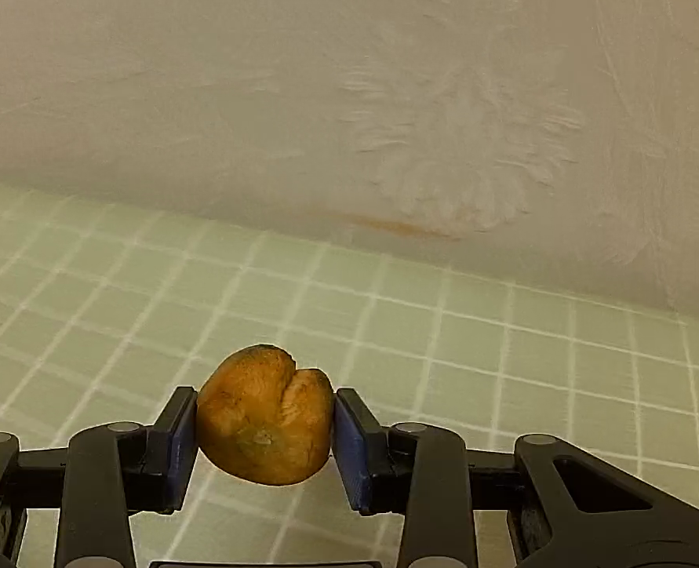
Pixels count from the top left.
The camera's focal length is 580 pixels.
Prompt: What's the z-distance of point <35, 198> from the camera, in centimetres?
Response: roughly 39.1 cm

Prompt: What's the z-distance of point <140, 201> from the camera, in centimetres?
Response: roughly 41.1 cm

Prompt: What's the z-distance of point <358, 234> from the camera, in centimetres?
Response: roughly 38.2 cm

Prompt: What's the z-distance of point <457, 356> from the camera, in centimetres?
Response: roughly 30.2 cm

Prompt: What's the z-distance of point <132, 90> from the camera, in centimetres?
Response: roughly 35.4 cm

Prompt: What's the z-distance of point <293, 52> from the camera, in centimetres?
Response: roughly 31.5 cm

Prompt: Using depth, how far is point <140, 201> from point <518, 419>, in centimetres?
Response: roughly 30.1 cm

